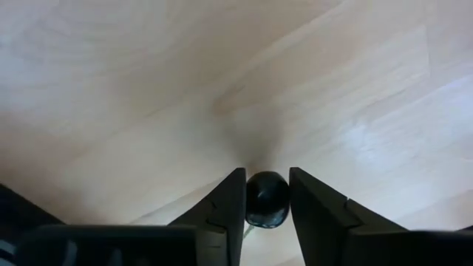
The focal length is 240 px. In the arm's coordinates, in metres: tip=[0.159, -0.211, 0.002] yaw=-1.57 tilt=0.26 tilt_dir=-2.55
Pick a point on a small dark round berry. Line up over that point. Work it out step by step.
Small dark round berry: at (267, 199)
Where the gripper would land: (260, 177)
Offset right in the picture: about 0.001 m
Offset up in the picture: about -0.003 m
Picture right, in the arm's axes = (cos(yaw), sin(yaw)) = (cos(-1.57), sin(-1.57)) = (0.001, -1.000)
Picture up, in the arm's axes = (-sin(yaw), cos(yaw)) = (1.000, 0.001)
Move = offset right * picture right + offset up * picture up = 0.001 * (0.001, -1.000) + (-0.003) * (1.000, 0.001) = (-0.003, -0.001) m
Goal = tip + move = (0.159, -0.211) + (-0.003, -0.001) = (0.156, -0.212) m
Length of the move = sqrt((-0.003)^2 + (-0.001)^2) = 0.003 m
Lined up already (within 0.02 m)? 0.003 < 0.02, so yes
